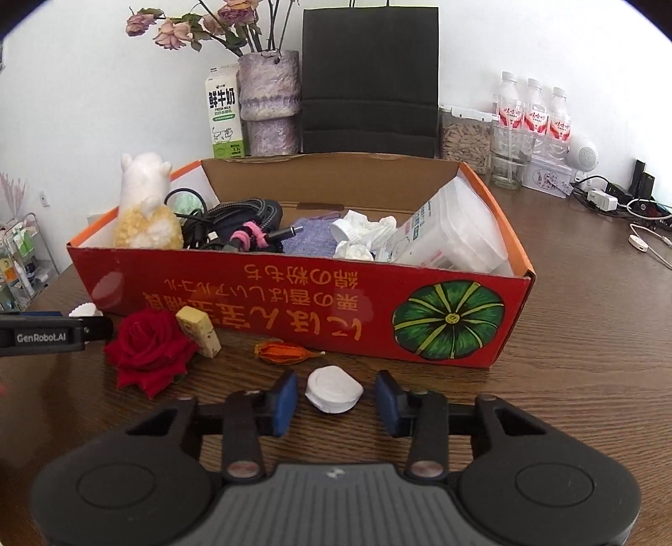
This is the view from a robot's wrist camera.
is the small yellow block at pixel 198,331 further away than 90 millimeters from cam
yes
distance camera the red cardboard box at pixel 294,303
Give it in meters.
0.167 meters.
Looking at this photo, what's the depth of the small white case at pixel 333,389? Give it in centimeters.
15.7 centimeters, roughly.
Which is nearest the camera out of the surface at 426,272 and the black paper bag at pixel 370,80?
the surface at 426,272
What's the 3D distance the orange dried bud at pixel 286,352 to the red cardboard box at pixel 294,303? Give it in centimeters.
Somewhere around 3.3 centimeters.
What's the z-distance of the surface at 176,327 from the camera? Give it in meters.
Looks like 0.177 meters.
